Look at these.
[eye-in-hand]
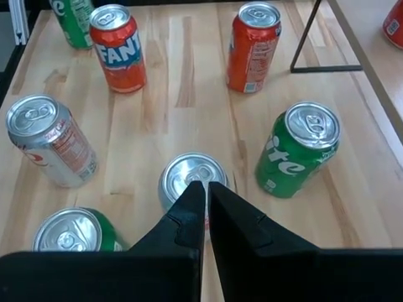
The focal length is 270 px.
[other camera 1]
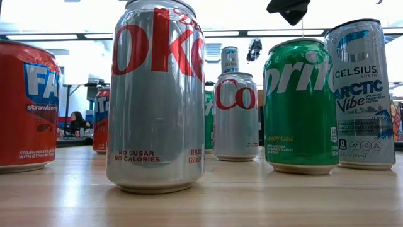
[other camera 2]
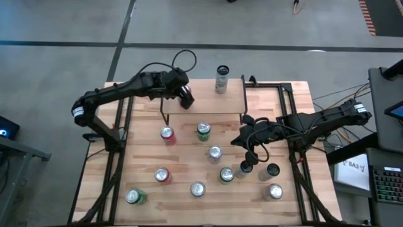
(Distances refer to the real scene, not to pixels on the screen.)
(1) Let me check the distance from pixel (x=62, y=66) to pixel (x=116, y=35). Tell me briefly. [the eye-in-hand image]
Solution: Roughly 18.6 cm in a straight line.
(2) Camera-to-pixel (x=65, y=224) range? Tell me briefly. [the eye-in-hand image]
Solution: About 21.4 cm from the camera.
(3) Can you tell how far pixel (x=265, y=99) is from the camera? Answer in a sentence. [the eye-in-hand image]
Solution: It's about 44.2 cm away.
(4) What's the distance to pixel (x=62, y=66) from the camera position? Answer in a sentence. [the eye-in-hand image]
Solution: I'd say 47.2 cm.
